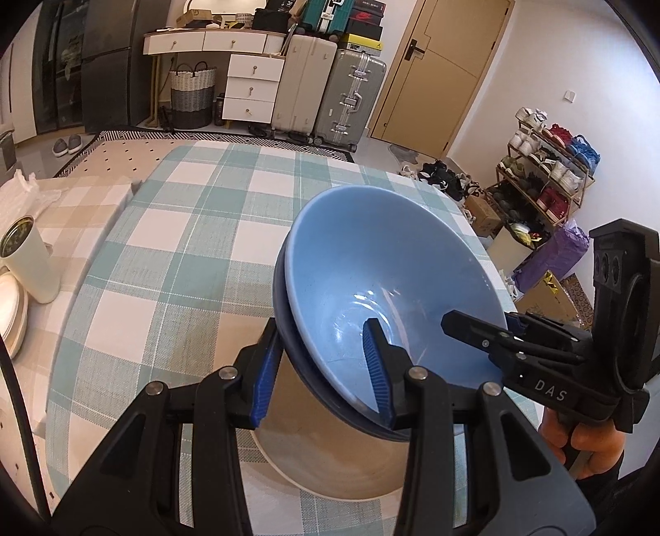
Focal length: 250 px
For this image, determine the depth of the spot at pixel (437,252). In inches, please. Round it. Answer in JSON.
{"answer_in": 9}

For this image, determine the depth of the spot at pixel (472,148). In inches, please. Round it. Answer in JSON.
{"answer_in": 97}

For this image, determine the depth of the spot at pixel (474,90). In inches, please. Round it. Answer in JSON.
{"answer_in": 86}

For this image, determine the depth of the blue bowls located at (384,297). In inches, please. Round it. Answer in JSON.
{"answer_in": 9}

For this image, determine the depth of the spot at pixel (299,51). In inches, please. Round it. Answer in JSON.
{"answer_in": 56}

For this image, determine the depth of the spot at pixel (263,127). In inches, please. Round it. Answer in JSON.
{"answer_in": 75}

